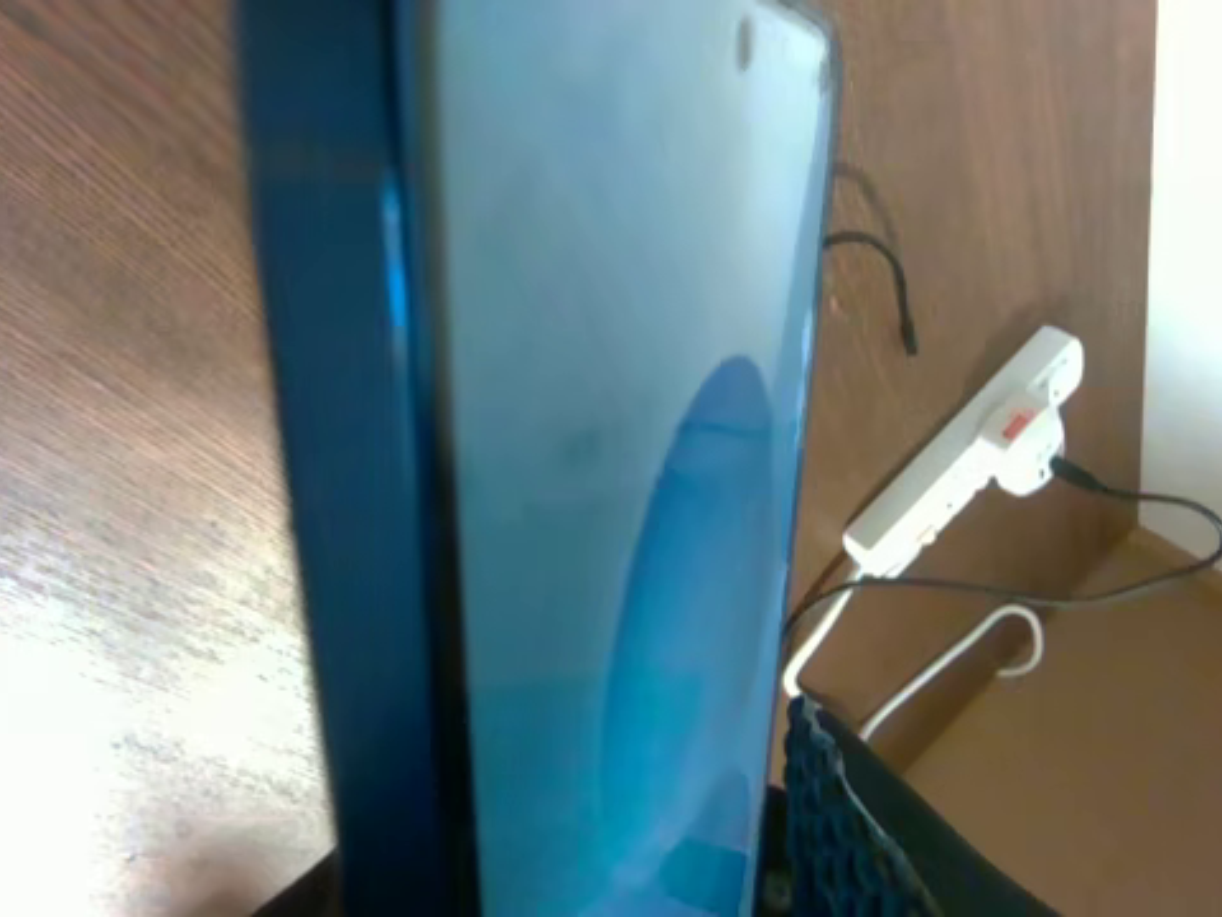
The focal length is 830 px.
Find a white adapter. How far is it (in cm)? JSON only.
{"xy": [996, 444], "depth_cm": 51.7}
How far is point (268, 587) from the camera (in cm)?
31.5
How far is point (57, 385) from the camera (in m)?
0.239
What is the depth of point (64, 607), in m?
0.274
